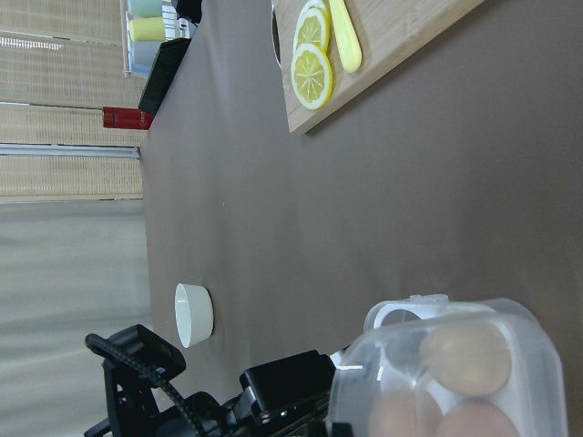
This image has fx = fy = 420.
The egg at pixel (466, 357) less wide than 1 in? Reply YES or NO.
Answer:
NO
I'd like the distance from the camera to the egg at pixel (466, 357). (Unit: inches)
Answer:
about 8.3 in
